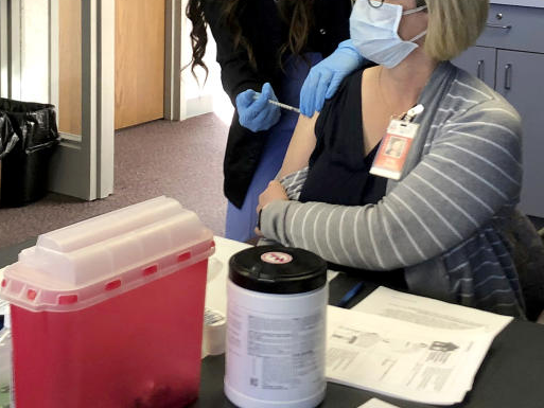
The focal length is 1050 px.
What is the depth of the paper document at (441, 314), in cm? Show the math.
Opposite edges: (363, 298), (504, 329)
True size ≈ 20.9 cm
Apparent size = √((504 - 363)² + (329 - 298)²) = 144 px
Distance from the camera = focal length · true size / apparent size = 1050 · 20.9 / 144 = 152.4 cm
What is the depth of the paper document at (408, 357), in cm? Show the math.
Opposite edges: (325, 347), (478, 370)
True size ≈ 20.1 cm
Apparent size = √((478 - 325)² + (370 - 347)²) = 155 px
Distance from the camera = focal length · true size / apparent size = 1050 · 20.1 / 155 = 136.2 cm
